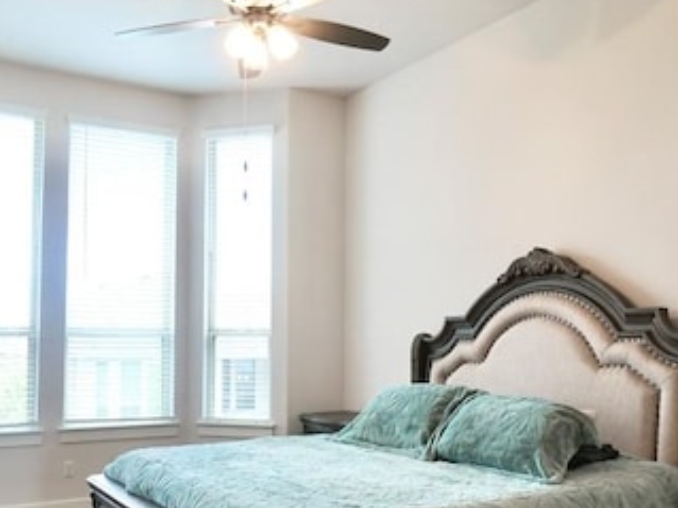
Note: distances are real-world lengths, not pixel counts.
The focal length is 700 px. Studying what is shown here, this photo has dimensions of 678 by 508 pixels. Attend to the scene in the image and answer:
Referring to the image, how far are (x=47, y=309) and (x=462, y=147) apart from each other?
3.07 m

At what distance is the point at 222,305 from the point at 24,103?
6.71ft

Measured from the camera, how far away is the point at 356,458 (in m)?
3.29

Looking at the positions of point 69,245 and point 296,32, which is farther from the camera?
point 69,245

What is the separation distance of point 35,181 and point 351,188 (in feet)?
7.79

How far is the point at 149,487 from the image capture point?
2.82 metres

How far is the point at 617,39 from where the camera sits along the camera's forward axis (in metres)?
3.80

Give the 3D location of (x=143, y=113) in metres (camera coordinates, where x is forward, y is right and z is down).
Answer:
(5.44, -1.53, -1.08)

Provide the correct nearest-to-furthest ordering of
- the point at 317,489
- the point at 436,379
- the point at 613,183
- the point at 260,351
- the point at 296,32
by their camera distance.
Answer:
1. the point at 317,489
2. the point at 296,32
3. the point at 613,183
4. the point at 436,379
5. the point at 260,351

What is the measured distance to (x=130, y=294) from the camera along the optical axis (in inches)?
206

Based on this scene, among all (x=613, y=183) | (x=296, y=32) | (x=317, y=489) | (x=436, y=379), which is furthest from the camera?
(x=436, y=379)

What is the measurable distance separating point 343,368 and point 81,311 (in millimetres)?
2051

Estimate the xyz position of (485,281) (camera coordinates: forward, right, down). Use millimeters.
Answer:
(4381, 896, 183)

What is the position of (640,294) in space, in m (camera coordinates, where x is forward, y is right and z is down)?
(3.57, 1.49, 0.21)

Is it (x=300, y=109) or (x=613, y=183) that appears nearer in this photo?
(x=613, y=183)

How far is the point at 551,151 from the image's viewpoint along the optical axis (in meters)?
4.08

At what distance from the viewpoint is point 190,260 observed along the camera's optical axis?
550 centimetres

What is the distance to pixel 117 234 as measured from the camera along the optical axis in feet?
17.1

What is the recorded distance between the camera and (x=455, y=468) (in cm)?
307

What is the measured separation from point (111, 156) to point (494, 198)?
2852mm

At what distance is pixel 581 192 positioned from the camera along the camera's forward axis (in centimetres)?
390

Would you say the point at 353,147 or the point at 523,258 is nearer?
the point at 523,258

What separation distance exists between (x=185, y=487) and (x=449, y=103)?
10.3 ft
